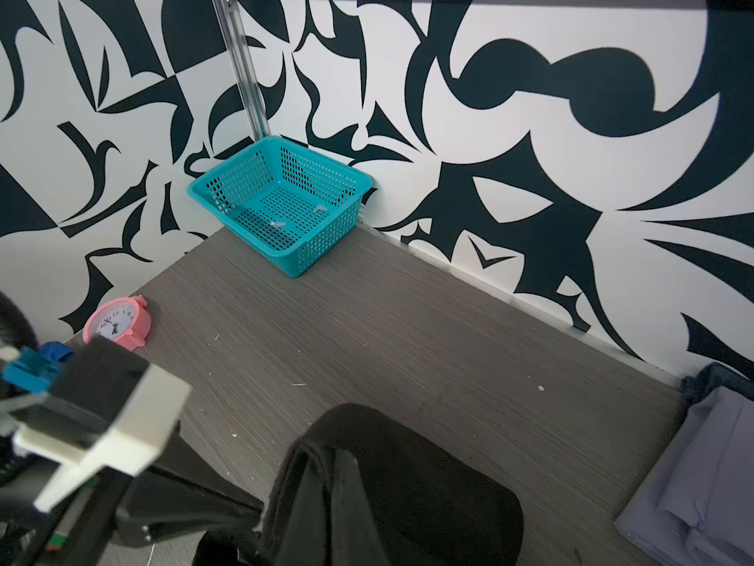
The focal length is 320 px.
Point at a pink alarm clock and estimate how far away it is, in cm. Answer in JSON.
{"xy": [122, 320], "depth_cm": 59.7}
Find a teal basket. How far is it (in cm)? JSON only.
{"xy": [285, 196], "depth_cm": 81.5}
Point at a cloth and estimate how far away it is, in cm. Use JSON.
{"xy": [711, 373], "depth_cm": 41.4}
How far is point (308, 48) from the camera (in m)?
0.578
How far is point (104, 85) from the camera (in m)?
0.562
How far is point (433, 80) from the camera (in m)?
0.462
